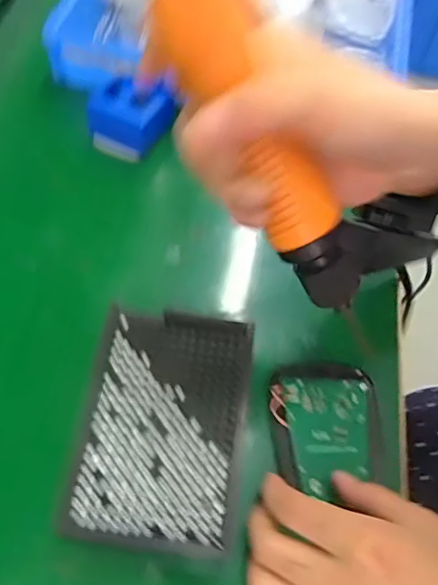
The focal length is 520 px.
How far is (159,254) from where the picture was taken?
1.230 feet

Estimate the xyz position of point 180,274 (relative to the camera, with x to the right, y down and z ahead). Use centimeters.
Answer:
(-2.8, -1.3, 37.6)

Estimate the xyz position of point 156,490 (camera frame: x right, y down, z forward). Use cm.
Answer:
(-3.3, 10.6, 26.9)

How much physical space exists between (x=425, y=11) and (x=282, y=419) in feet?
6.33

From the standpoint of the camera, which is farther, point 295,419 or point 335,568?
point 295,419

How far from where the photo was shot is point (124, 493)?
0.877 ft

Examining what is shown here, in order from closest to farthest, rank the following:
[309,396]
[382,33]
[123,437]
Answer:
[123,437] < [309,396] < [382,33]

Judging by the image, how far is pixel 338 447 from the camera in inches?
11.81

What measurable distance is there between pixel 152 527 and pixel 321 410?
12.1cm

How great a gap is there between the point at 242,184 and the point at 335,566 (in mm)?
169

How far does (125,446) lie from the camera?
0.925 ft

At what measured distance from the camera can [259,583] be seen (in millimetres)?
231

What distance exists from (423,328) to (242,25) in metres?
1.24

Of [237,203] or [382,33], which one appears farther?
[382,33]

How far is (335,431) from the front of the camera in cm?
30.6

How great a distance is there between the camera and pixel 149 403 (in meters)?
0.30

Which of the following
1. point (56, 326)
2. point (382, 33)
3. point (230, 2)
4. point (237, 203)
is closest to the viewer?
point (230, 2)

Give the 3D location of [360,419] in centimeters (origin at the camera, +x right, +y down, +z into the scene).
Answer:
(8.4, 7.6, 31.2)

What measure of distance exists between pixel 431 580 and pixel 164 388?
0.531ft

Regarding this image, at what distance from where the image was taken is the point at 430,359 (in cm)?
131.5

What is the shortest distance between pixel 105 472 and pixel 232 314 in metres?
0.15

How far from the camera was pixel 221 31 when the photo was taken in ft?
0.66

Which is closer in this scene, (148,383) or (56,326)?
(148,383)
